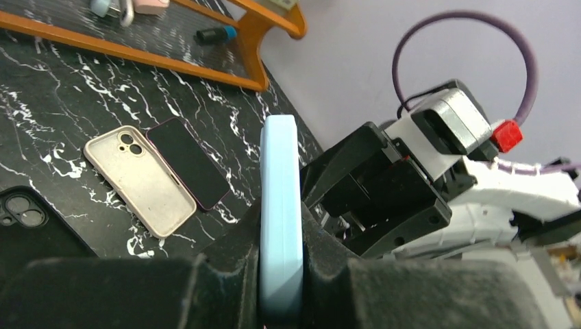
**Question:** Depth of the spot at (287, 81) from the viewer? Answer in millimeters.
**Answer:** 781

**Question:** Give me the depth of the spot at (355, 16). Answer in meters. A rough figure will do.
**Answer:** 0.66

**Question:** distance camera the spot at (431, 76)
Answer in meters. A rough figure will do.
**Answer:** 0.65

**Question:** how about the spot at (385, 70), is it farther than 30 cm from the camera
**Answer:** Yes

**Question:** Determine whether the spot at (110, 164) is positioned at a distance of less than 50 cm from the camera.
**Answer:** Yes

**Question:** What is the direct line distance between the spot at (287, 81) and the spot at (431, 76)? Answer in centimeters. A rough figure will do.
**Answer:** 34

